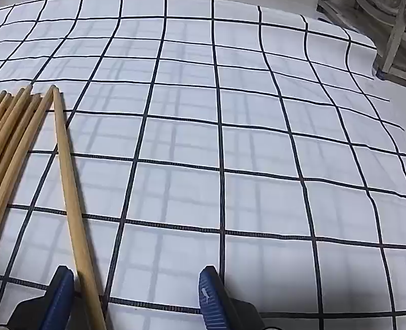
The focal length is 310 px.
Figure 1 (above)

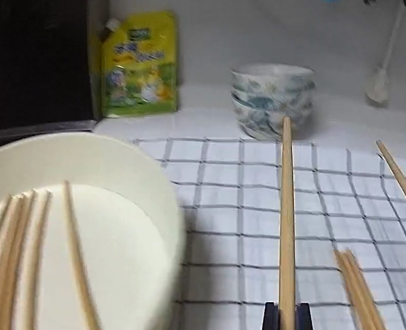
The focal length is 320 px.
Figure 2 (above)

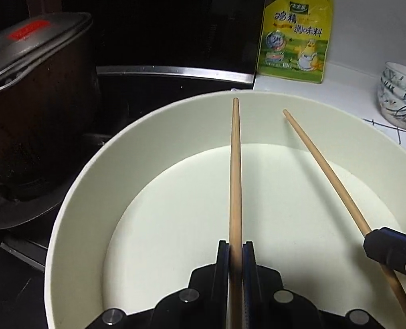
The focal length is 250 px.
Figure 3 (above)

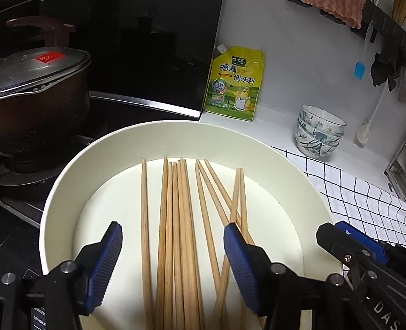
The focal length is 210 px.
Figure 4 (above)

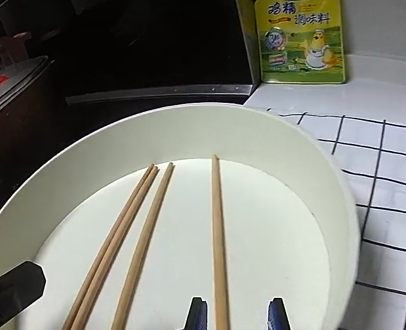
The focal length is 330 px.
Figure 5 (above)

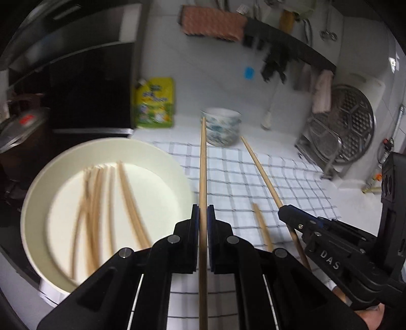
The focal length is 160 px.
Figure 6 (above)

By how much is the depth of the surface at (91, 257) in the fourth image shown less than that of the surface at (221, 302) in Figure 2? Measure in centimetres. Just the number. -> 16.1
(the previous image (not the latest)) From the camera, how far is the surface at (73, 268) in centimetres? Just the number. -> 25.9
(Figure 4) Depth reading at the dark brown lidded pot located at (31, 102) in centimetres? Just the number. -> 16.4
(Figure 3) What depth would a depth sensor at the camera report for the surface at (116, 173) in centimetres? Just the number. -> 17.8
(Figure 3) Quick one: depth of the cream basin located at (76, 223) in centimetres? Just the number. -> 13.7
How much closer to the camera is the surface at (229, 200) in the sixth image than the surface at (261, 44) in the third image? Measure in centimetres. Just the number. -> 8.1
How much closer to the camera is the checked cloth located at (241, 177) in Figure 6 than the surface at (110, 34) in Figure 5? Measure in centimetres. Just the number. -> 16.1
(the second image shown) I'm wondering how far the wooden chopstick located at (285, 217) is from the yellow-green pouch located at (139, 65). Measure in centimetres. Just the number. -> 44.0
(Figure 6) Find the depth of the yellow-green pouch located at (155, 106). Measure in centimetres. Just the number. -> 47.2
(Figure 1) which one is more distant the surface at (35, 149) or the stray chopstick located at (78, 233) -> surface at (35, 149)
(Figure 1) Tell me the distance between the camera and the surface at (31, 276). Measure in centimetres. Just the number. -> 11.2
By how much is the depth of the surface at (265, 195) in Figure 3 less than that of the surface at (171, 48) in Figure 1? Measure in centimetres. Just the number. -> 5.9
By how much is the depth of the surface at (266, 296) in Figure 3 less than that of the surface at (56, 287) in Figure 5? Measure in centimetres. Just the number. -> 17.5
